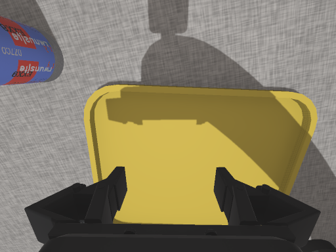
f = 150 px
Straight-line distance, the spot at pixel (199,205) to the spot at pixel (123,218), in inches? 5.3 inches
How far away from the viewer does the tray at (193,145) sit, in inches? 8.4 inches
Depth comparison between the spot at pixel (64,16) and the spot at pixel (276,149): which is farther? the spot at pixel (276,149)
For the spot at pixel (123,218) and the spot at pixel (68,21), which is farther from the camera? the spot at pixel (123,218)
